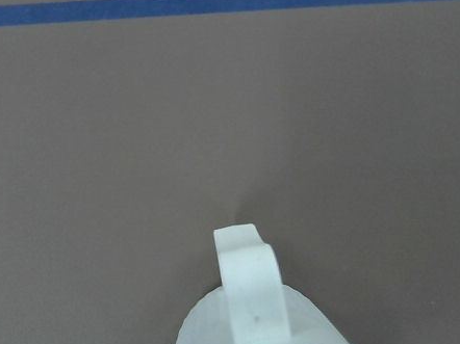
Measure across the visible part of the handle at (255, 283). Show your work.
Actual size ≈ 1.8 cm
Edge pixels: (223, 289), (280, 279)
Size in pixels = sqrt((280 - 223)^2 + (289 - 279)^2) = 58 px
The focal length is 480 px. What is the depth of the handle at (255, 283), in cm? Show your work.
Depth = focal length * actual size / size in pixels = 480 * 1.8 / 58 = 14.9 cm
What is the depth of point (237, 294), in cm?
15.3
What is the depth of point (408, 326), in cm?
23.5
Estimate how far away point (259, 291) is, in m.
0.15
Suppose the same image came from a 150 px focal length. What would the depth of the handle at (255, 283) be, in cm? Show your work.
Depth = focal length * actual size / size in pixels = 150 * 1.8 / 58 = 4.7 cm
